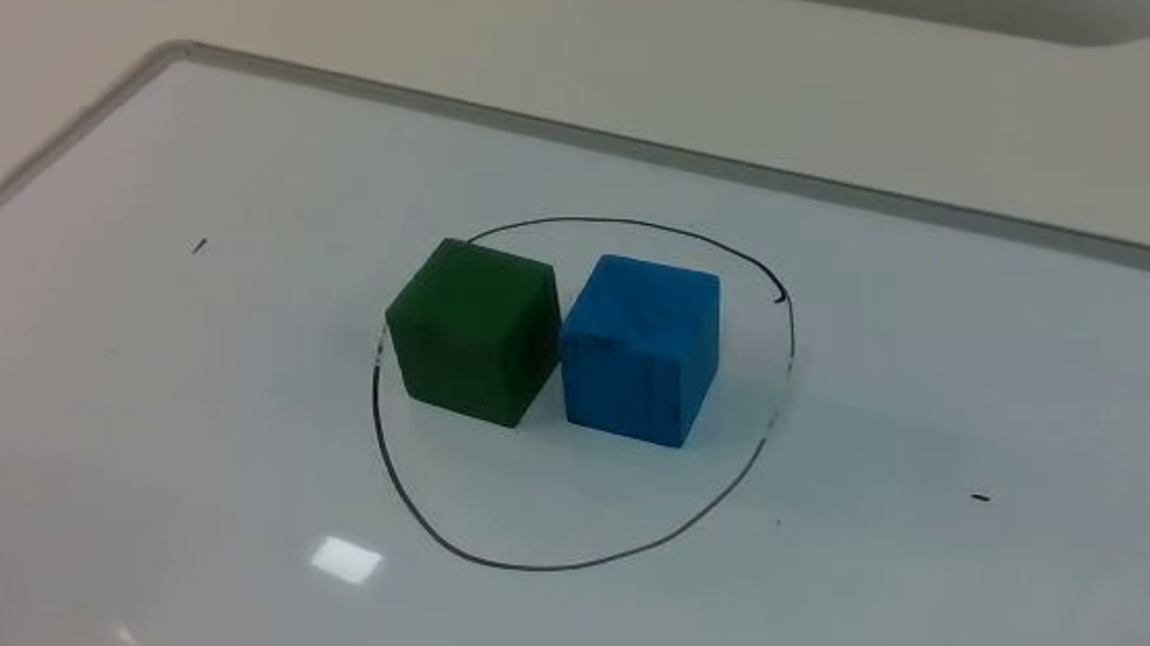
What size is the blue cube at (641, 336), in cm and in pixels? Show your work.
Physical span ≈ 6.9 cm
Endpoints: (618, 434), (659, 265)
Span in pixels = √((659 − 618)² + (434 − 265)²) = 174 px
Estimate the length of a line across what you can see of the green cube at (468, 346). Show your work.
Physical span ≈ 6.7 cm
Endpoints: (451, 408), (495, 250)
Span in pixels = √((495 − 451)² + (408 − 250)²) = 164 px
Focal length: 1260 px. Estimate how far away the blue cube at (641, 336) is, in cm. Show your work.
Depth = focal length × physical span / span in pixels = 1260 × 6.9 / 174 = 50.0 cm
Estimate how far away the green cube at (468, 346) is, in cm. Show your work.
Depth = focal length × physical span / span in pixels = 1260 × 6.7 / 164 = 51.5 cm
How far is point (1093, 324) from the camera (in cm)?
54.5
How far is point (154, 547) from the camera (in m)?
0.49
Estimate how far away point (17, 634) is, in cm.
46.3
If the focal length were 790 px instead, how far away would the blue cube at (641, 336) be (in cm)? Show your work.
Depth = focal length × physical span / span in pixels = 790 × 6.9 / 174 = 31.3 cm
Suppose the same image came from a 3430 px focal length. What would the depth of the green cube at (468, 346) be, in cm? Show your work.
Depth = focal length × physical span / span in pixels = 3430 × 6.7 / 164 = 140.1 cm
